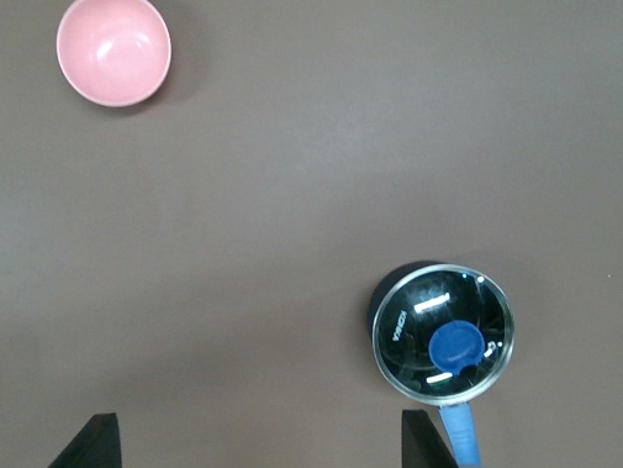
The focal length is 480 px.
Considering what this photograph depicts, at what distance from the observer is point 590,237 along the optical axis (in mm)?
659

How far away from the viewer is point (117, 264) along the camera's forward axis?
2.100 ft

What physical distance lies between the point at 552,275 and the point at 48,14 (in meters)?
0.756

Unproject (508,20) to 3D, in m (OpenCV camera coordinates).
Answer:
(0.255, -0.276, 0.631)

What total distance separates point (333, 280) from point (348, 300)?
34 mm

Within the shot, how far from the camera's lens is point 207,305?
64.9cm

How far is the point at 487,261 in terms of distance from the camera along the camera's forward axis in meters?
0.658

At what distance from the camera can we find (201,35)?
24.38 inches

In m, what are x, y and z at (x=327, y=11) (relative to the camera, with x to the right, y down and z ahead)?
(0.020, -0.287, 0.623)

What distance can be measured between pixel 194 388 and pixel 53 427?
21.3cm

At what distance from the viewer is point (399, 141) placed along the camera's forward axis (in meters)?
0.640

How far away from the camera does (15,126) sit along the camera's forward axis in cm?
62.0

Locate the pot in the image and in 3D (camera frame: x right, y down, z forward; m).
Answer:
(443, 336), at (0.146, 0.114, 0.533)

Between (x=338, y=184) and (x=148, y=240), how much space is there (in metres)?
0.267

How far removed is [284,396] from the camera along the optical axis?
0.664 meters
